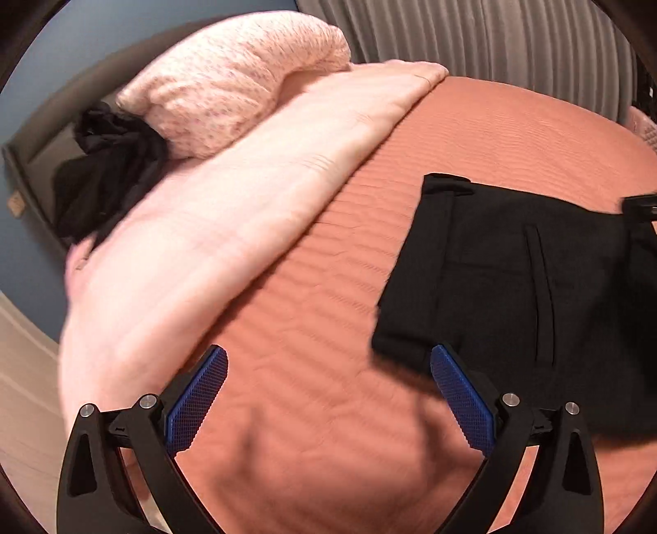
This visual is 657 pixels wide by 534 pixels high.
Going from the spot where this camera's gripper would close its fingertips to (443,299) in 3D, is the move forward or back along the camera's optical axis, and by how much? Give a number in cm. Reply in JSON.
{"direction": "forward", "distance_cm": 2.6}

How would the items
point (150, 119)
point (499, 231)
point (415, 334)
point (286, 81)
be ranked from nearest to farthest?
point (415, 334)
point (499, 231)
point (150, 119)
point (286, 81)

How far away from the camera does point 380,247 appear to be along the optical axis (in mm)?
224

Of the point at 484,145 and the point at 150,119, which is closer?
the point at 484,145

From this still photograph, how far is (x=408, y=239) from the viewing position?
194 millimetres

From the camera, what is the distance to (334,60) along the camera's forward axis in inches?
26.43

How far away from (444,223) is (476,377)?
0.148 meters

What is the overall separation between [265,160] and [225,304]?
216 millimetres

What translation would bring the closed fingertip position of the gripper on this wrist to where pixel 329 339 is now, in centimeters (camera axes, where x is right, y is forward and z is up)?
(0.2, 4.8, -1.0)

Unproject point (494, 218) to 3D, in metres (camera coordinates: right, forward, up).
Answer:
(0.145, 0.186, 0.051)

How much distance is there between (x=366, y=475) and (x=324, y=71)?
3.312 feet

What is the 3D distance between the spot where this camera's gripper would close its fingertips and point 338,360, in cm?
4.4

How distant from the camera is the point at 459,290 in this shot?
157 millimetres

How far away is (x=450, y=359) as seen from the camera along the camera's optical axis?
9.4 cm

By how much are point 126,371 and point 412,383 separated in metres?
0.215

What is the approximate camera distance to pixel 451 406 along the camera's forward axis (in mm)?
85

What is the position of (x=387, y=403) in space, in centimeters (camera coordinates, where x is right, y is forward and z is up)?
(3.7, 14.2, -7.9)

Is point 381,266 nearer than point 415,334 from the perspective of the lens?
No

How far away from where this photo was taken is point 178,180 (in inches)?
16.20

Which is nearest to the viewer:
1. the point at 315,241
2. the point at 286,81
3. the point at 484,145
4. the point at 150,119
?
the point at 315,241

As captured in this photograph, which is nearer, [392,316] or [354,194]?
[392,316]

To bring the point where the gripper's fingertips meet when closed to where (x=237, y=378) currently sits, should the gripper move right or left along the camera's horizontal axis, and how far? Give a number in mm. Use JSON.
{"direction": "left", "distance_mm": 68}

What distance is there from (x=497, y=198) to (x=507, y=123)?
0.392 metres

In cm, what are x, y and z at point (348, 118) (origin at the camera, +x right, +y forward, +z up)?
(3.4, 35.7, 25.3)

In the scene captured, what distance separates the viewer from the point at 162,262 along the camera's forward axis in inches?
7.93

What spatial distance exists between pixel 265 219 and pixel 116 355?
186mm

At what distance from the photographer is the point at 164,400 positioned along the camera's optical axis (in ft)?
0.220
